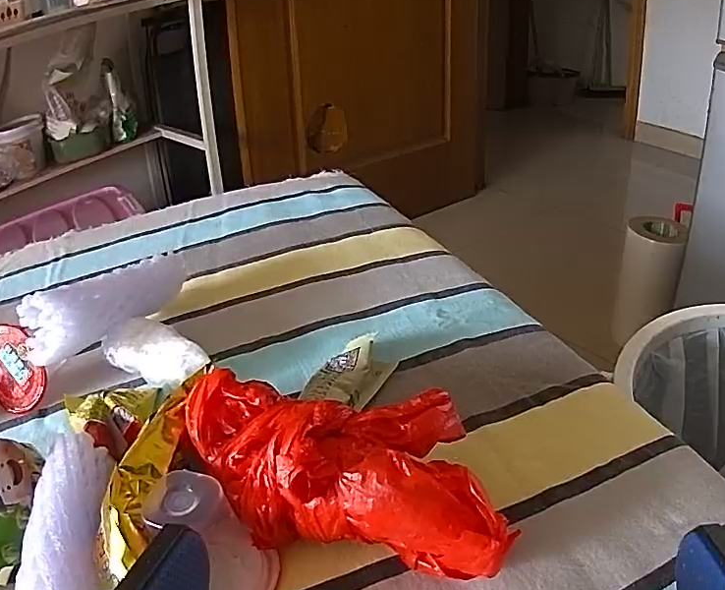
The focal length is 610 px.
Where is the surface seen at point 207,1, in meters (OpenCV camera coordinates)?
(-0.360, -0.656, 1.209)

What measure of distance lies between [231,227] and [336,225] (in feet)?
0.275

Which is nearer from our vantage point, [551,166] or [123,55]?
[123,55]

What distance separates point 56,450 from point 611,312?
124.0 centimetres

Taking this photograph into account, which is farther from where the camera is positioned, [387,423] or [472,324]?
[472,324]

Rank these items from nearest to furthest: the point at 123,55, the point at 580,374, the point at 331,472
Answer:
the point at 331,472 < the point at 580,374 < the point at 123,55

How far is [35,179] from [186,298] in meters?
1.034

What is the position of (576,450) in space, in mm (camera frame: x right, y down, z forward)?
(86, 63, 228)

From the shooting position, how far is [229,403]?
19.5cm

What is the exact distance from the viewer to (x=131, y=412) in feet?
0.792

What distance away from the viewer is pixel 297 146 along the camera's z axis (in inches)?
55.15

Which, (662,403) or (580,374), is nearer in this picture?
(580,374)

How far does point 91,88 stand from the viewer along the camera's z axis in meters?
1.207

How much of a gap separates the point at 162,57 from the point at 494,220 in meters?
1.008

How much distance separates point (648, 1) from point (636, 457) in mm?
2621

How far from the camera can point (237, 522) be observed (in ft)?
0.598

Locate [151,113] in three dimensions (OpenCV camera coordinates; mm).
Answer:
(-522, -447, 1375)

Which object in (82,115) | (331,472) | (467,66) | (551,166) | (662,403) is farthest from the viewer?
(551,166)

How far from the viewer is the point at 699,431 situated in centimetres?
42.1

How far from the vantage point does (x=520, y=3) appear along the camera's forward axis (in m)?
2.821

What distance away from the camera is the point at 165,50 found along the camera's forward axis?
1316 millimetres

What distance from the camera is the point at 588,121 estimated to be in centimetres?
277.2

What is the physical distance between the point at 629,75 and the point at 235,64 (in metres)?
1.920
